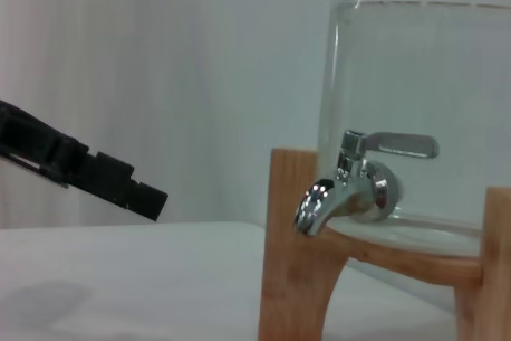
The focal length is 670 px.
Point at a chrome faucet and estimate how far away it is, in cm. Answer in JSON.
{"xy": [363, 190], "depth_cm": 35.4}
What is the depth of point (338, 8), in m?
0.367
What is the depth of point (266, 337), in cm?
49.0
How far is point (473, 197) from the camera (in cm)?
35.5
